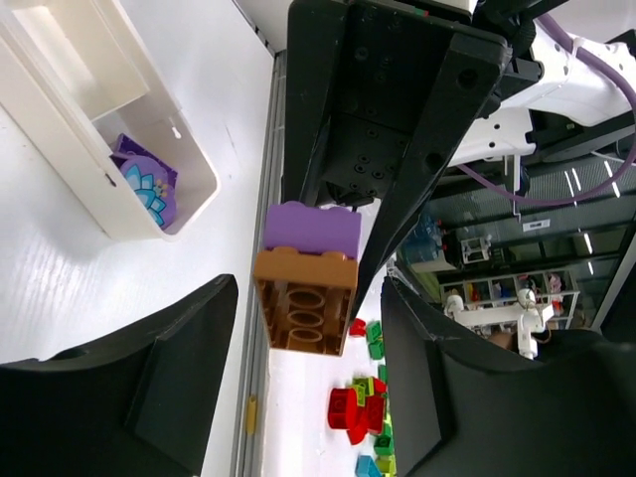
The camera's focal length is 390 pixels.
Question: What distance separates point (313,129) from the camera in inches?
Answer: 6.4 inches

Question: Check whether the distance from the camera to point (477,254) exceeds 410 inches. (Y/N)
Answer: N

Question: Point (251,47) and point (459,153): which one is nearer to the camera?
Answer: point (459,153)

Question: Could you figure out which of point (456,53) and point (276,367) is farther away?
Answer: point (276,367)

